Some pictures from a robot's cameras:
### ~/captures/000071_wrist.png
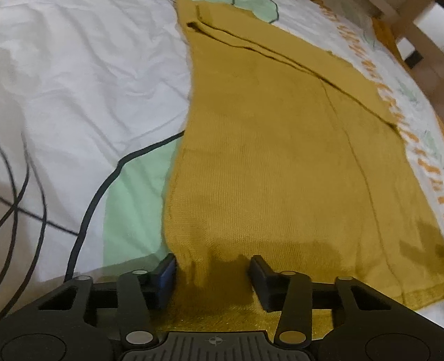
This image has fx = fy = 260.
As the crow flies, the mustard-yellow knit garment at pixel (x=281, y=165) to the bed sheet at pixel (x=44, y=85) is 19.5cm.
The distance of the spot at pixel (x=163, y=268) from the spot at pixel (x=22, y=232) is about 7.5cm.
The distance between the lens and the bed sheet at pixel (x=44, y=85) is 15.2cm.
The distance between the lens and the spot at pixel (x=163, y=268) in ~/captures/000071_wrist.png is 10.9cm.
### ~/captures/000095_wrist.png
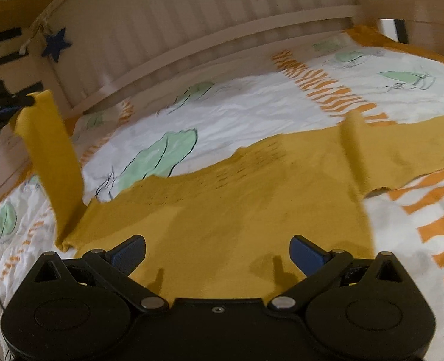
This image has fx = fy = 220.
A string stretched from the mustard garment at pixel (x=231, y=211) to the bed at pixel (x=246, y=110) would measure 30.6cm.
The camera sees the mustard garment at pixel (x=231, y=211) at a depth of 23.5cm.
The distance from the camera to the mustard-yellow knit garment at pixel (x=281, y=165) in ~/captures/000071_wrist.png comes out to 20.3cm.
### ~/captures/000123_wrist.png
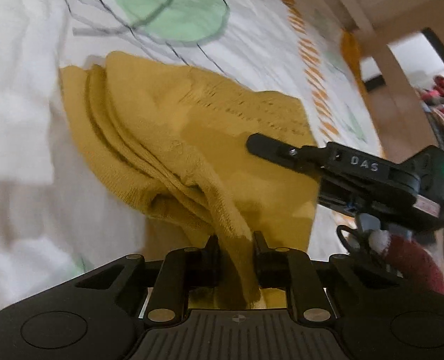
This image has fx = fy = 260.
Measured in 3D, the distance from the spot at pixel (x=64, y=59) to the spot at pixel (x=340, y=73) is 83.4cm.
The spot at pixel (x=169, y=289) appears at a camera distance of 7.4cm.
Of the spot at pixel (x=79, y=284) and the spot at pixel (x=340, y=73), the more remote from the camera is the spot at pixel (x=340, y=73).
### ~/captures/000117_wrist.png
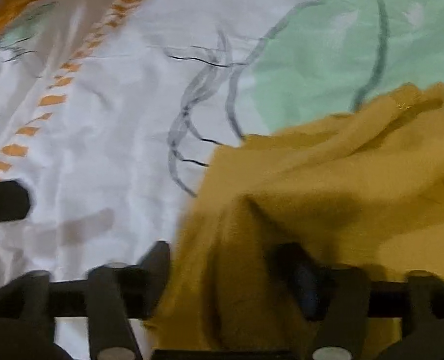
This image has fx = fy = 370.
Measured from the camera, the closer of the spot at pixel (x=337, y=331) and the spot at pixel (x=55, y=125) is the spot at pixel (x=337, y=331).
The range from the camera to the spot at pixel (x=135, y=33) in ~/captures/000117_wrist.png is 44.9cm.
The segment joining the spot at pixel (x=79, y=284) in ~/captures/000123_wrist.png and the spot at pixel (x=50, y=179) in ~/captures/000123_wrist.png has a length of 10.7cm.
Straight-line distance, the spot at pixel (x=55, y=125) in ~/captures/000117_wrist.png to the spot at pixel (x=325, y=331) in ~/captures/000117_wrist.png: 40.4cm.
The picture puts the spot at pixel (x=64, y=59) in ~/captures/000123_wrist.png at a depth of 17.9cm.
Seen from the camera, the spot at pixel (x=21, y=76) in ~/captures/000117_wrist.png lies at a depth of 50.9cm.
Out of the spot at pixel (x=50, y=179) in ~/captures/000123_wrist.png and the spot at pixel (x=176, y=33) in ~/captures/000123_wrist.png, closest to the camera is the spot at pixel (x=50, y=179) in ~/captures/000123_wrist.png.
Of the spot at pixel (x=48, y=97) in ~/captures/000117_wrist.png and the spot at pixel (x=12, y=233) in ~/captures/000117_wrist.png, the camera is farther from the spot at pixel (x=48, y=97) in ~/captures/000117_wrist.png.
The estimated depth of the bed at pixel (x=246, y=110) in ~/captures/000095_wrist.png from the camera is 47.3cm.
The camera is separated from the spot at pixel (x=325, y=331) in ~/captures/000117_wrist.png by 6.6cm.
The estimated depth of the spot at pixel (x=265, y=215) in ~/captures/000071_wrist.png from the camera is 17.0cm.
